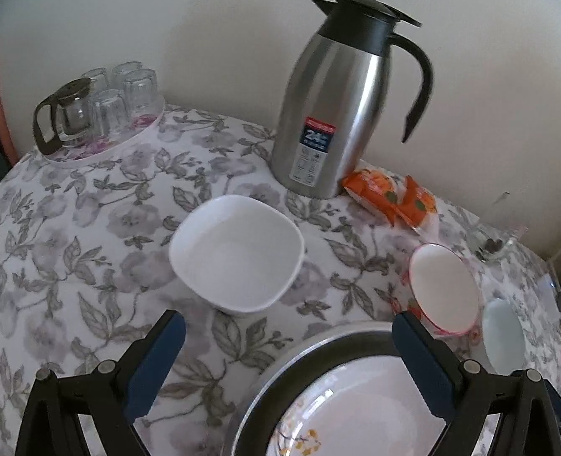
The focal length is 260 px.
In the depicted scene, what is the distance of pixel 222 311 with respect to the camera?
0.781 feet

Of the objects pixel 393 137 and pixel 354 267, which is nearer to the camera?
pixel 354 267

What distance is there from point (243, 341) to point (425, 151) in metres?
0.451

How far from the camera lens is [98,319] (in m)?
0.202

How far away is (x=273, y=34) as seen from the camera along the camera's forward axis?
1.136ft

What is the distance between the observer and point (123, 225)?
0.902 ft

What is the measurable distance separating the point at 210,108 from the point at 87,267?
1.265ft

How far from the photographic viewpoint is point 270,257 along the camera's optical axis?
0.862 ft

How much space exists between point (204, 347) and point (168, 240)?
0.420ft

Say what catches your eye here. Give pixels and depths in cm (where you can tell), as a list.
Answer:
- jug (330, 121): 27.0 cm
- table (58, 221)

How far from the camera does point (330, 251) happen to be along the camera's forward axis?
305 mm

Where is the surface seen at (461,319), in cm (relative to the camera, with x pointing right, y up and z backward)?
(19.6, -9.7, -21.4)

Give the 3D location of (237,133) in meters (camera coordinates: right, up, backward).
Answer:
(-0.076, 0.168, -0.430)

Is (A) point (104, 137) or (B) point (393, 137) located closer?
(A) point (104, 137)

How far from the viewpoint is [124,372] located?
6.2cm

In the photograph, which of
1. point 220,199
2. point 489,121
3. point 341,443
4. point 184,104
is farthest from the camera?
point 184,104

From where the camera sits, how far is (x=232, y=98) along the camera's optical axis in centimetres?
45.1

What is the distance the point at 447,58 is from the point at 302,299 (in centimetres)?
43.9
